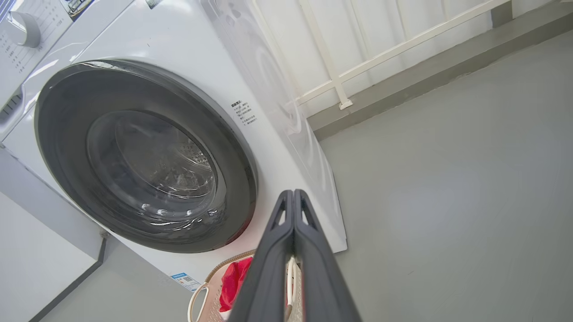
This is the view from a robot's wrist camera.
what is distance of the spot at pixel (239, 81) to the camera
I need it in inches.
14.8 in
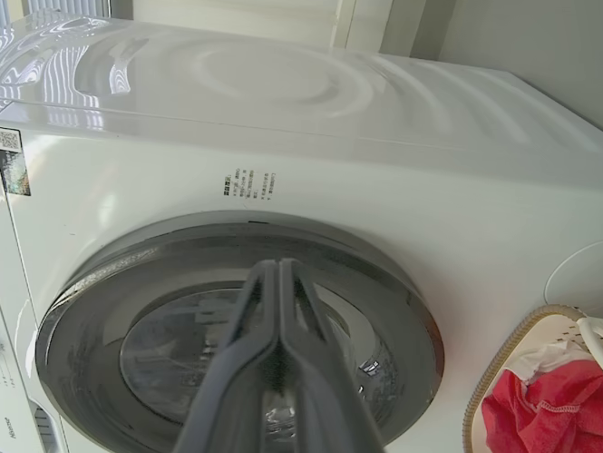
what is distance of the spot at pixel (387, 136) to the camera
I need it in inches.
18.8 in
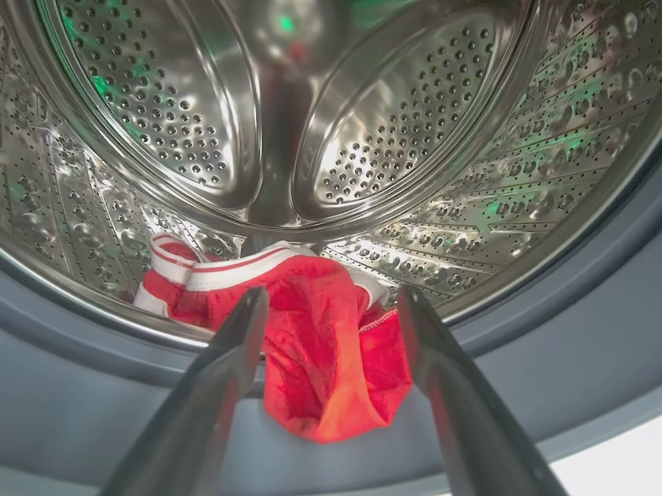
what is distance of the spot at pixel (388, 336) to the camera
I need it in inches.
7.2 in
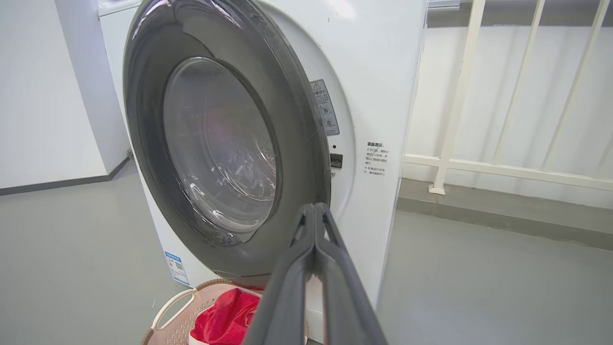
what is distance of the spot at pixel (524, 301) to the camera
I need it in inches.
26.6 in
